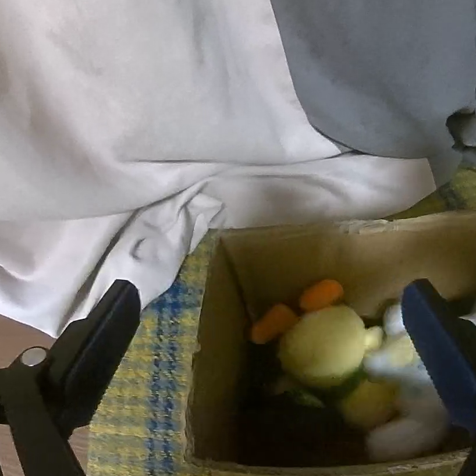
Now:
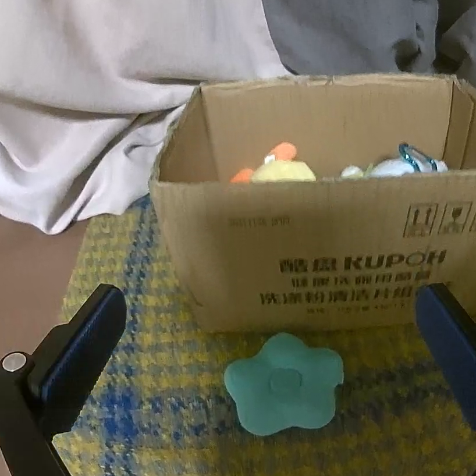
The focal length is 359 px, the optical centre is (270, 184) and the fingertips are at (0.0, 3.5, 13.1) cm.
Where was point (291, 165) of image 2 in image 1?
[338, 320]
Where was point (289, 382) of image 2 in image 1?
out of view
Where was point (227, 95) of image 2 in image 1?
[257, 241]
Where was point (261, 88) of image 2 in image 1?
[301, 236]
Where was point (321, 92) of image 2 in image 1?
[377, 238]
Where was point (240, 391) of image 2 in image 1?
out of view
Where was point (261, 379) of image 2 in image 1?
out of view
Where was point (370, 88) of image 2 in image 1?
[440, 229]
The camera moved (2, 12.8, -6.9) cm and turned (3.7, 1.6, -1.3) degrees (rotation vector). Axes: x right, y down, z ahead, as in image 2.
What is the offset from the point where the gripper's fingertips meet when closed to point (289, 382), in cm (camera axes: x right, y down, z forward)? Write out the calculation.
In image 1: out of view, so can't triangulate
Depth ≈ 20.9 cm
Right of the camera ≈ 1.2 cm
Down from the camera ≈ 13.0 cm
Offset = (right, down, depth) - fingertips = (1.2, 13.0, 20.9) - (0.0, 3.5, 13.1) = (1.2, 9.5, 7.8) cm
Would closing now pinch that exact spot? no
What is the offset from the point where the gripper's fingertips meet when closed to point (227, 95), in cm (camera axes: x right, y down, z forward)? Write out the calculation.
In image 1: (257, 241)
Lens distortion: small
Corrected for the turn = (257, 241) rotated by (-3.7, -1.6, 1.3) degrees = (245, 265)
Disparity in y = 265 - 95 = 170 px
Pixels from centre = 265 - 184 = 81 px
Depth = (focal length * move down - pixels from centre * move ahead) / disparity = (359 * 12.8 - 81 * (-6.9)) / 170 = (4595.2 - (-558.9)) / 170 = 5154.1 / 170 = 30.3 cm
Right of the camera ≈ -3.7 cm
Down from the camera ≈ -7.8 cm
Offset = (right, down, depth) - fingertips = (-3.7, -7.8, 30.3) - (0.0, 3.5, 13.1) = (-3.7, -11.3, 17.2) cm
Would closing now pinch that exact spot? no
